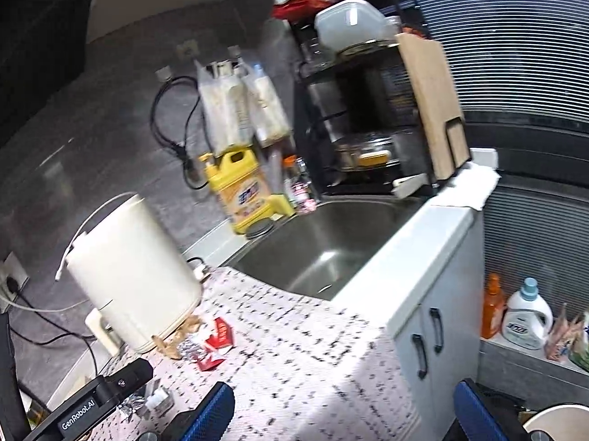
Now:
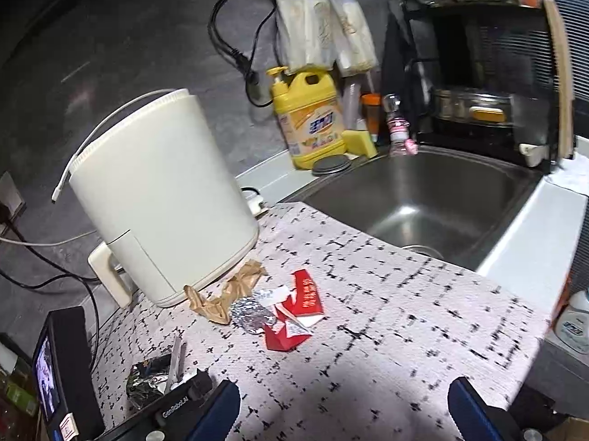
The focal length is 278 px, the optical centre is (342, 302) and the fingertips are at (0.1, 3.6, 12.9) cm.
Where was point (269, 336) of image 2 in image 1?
[201, 362]
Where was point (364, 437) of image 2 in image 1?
[244, 415]
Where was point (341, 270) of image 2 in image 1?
[246, 314]
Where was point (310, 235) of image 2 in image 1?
[233, 291]
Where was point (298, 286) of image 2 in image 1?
[217, 328]
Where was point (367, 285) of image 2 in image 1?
[259, 322]
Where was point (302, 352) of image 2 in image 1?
[219, 370]
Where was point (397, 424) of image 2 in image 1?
[262, 407]
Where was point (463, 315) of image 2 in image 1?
[312, 333]
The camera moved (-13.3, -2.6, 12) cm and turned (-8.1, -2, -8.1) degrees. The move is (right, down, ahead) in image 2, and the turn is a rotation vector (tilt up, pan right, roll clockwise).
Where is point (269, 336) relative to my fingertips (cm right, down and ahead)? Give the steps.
Same point in image 1: (201, 362)
Lens distortion: too large to triangulate
Estimated depth ≈ 25.6 cm
Right of the camera ≈ -7.0 cm
Down from the camera ≈ 3.2 cm
From the fingertips = (right, down, depth) − fingertips = (-7.0, 3.2, 25.6) − (0.1, 3.6, 12.9) = (-7.1, -0.4, 12.7) cm
Between the fingers? no
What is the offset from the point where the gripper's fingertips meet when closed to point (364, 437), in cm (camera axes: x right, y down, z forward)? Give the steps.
Same point in image 1: (244, 415)
Lens distortion: too large to triangulate
Estimated depth ≈ 18.6 cm
Right of the camera ≈ 1.6 cm
Down from the camera ≈ 9.9 cm
From the fingertips = (right, down, depth) − fingertips = (1.6, 9.9, 18.6) − (0.1, 3.6, 12.9) = (1.5, 6.3, 5.7) cm
Between the fingers? no
